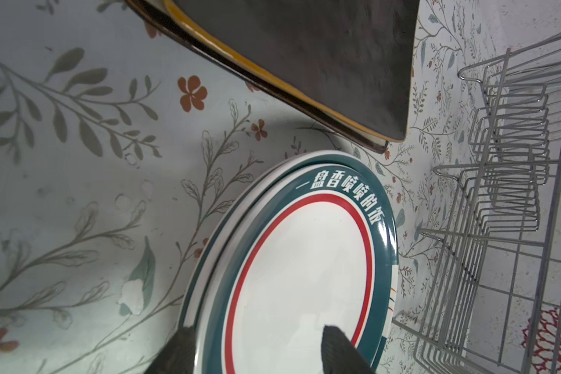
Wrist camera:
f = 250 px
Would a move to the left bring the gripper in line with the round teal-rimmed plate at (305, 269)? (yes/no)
No.
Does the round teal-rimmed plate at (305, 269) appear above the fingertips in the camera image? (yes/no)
Yes.
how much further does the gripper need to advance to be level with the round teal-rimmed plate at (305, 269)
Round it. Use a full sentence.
The approach-axis offset between the TCP and the round teal-rimmed plate at (305, 269) is 7 centimetres.
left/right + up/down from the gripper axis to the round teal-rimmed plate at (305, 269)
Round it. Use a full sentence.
Aligning the claw with the round teal-rimmed plate at (305, 269) in the gripper frame takes 3 centimetres right and 3 centimetres down.
